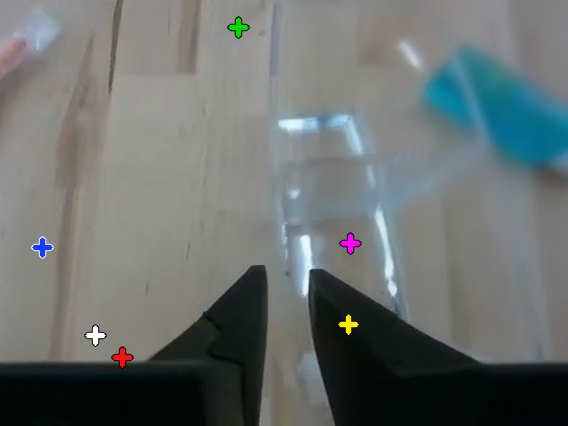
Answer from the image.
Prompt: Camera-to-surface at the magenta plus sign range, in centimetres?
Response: 19.2 centimetres.

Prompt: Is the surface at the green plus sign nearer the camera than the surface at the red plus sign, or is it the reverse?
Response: The surface at the red plus sign.

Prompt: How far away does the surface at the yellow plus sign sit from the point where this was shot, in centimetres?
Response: 7.4 centimetres.

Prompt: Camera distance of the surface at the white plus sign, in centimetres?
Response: 16.8 centimetres.

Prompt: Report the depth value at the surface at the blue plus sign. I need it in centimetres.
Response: 17.3 centimetres.

